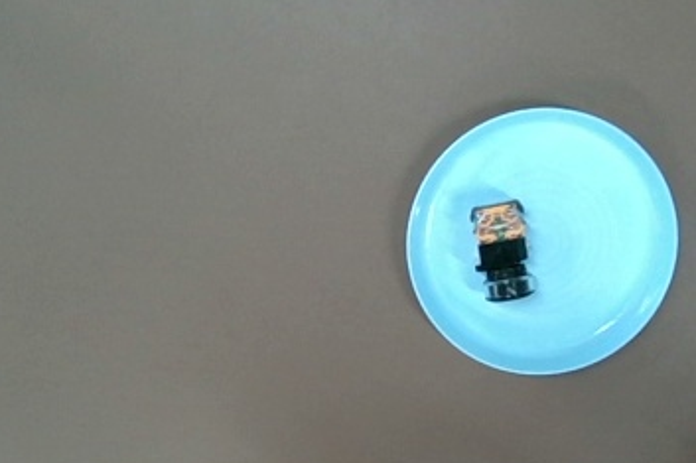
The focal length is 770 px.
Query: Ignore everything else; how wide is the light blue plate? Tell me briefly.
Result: It's about 18.6 centimeters across.
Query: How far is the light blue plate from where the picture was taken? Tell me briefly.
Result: Close to 53.2 centimeters.
